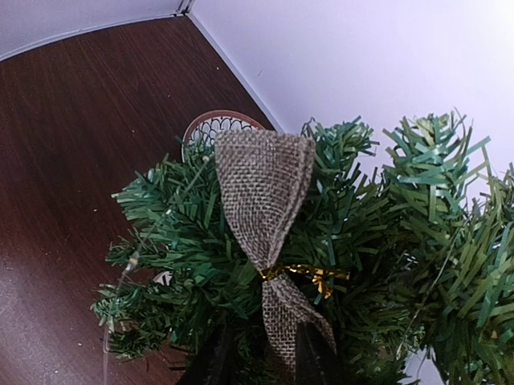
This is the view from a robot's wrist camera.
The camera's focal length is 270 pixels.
Input: How far forward along the gripper's axis does the grey burlap bow at (263, 166) sit relative to the gripper's fingertips?
Output: Approx. 3.2 centimeters.
Input: left/right + up/down from the gripper axis to the grey burlap bow at (263, 166)
Output: Move 0.1 centimeters to the left and 5.5 centimeters up.
